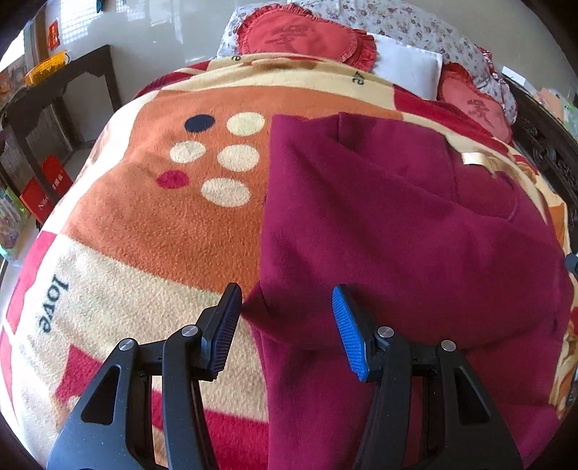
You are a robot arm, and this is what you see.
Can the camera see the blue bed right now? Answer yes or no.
No.

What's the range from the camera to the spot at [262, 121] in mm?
194

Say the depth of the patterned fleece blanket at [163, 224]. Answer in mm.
152

